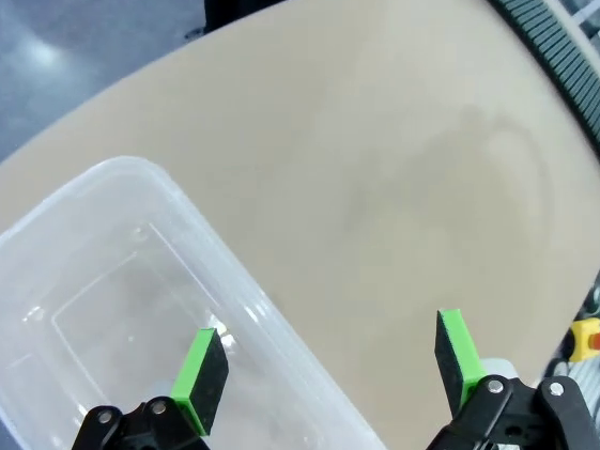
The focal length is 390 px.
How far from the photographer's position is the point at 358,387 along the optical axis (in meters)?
0.37

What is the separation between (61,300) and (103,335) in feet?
0.17

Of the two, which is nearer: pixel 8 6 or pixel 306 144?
pixel 306 144

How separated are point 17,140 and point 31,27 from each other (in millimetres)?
564

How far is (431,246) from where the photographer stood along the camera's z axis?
1.383 ft

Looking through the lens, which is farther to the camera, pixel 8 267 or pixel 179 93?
pixel 179 93

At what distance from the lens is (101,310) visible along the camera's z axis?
1.042ft

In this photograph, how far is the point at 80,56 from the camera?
1273mm

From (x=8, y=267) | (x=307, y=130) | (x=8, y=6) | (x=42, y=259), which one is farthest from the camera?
(x=8, y=6)

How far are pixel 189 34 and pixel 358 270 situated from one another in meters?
1.40

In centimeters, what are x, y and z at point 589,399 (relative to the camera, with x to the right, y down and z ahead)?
(64.8, 38.9, 62.5)

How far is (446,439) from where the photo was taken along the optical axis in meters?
0.07

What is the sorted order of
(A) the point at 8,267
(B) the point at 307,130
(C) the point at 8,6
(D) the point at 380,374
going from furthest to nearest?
(C) the point at 8,6 > (B) the point at 307,130 > (D) the point at 380,374 > (A) the point at 8,267

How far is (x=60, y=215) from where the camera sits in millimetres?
248

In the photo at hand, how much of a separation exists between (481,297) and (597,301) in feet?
1.58

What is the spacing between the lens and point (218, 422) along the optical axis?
325 millimetres

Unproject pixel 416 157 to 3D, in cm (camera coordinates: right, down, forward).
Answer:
(13.8, -7.9, 44.0)

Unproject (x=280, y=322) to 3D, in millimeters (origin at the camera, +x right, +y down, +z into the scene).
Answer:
(-13, 66, 258)

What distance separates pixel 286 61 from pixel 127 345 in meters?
0.35

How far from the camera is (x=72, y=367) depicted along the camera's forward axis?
298 millimetres

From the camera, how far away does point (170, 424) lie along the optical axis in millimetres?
88

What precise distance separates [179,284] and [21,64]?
1517 mm

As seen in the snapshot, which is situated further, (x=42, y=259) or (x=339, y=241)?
(x=339, y=241)
